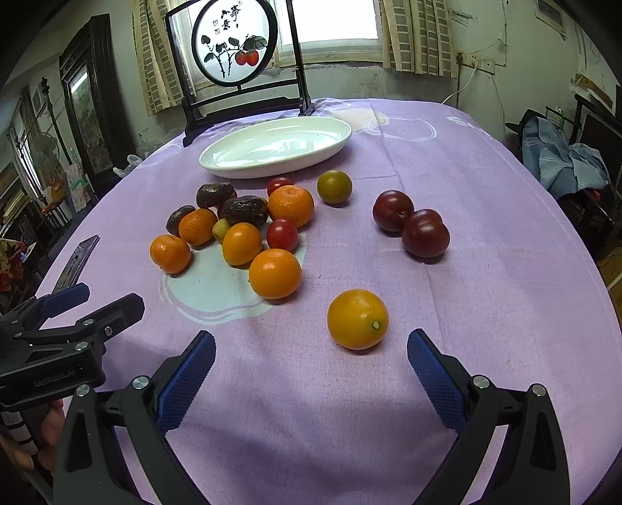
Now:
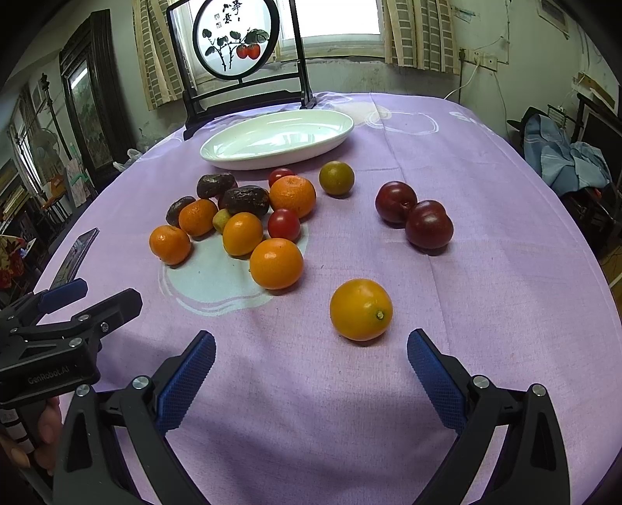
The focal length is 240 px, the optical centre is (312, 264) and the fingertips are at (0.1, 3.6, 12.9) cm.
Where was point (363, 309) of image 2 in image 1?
[359, 319]
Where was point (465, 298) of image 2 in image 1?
[461, 306]
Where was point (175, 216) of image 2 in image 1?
[175, 225]
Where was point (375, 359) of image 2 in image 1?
[372, 367]
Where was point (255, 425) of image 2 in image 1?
[254, 431]
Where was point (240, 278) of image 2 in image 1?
[239, 288]
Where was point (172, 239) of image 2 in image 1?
[173, 248]
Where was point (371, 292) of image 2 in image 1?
[367, 303]
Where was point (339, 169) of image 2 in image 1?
[336, 179]
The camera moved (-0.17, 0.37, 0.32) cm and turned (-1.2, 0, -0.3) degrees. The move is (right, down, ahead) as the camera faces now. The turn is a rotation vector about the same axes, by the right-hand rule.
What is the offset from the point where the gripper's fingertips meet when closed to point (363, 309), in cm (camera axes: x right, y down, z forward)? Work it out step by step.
Match in image 1: (359, 319)
Lens distortion: small
With the camera's turn undone = (359, 319) rotated by (1.2, 0, 0.3) degrees = (359, 314)
Parallax in y = 314 - 309 = 5 px, too small to triangulate
Depth by eye: about 12.5 cm
Right of the camera = (x - centre x) * depth / focal length = (363 - 312) * 12.5 / 240 = 2.7 cm
Down from the camera = (y - centre y) * depth / focal length = (309 - 264) * 12.5 / 240 = 2.3 cm
Offset = (right, down, depth) - fingertips = (2.7, 2.3, 12.5) - (0.1, 3.6, 12.9) = (2.6, -1.3, -0.4) cm
Between the fingers? maybe
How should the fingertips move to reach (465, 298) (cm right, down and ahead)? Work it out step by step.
Match in image 1: (461, 306)
Lens distortion: too large to triangulate
Depth by eye: about 15.2 cm
Right of the camera: about 11.5 cm
Down from the camera: about 2.5 cm
Offset = (right, down, depth) - fingertips = (11.5, 2.5, 15.2) - (0.1, 3.6, 12.9) = (11.4, -1.1, 2.3) cm
Between the fingers? no
